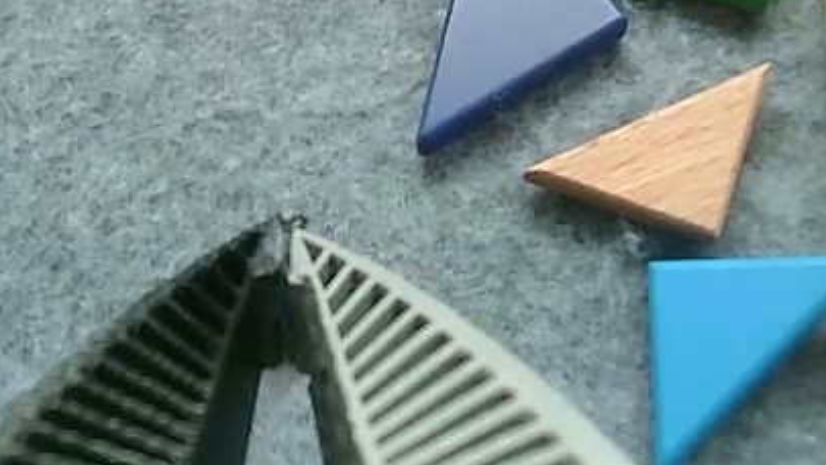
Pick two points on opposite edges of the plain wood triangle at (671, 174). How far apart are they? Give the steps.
Physical span ≈ 2.2 cm
Edge pixels: (646, 117), (697, 233)
Apparent span = sqrt((697 - 646)^2 + (233 - 117)^2) = 127 px
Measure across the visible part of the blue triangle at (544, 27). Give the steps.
Physical span ≈ 3.1 cm
Edge pixels: (451, 4), (613, 44)
Apparent span = sqrt((613 - 451)^2 + (44 - 4)^2) = 167 px
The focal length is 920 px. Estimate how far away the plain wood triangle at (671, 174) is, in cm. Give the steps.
Distance = focal length * physical span / apparent span = 920 * 2.2 / 127 = 15.9 cm
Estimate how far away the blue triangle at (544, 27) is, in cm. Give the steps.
Distance = focal length * physical span / apparent span = 920 * 3.1 / 167 = 17.1 cm
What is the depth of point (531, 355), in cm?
16.2
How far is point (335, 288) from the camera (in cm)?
11.6
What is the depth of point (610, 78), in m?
0.18
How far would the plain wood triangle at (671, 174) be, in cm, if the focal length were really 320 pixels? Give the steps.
Distance = focal length * physical span / apparent span = 320 * 2.2 / 127 = 5.5 cm
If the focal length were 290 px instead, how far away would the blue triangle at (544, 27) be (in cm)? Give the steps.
Distance = focal length * physical span / apparent span = 290 * 3.1 / 167 = 5.4 cm
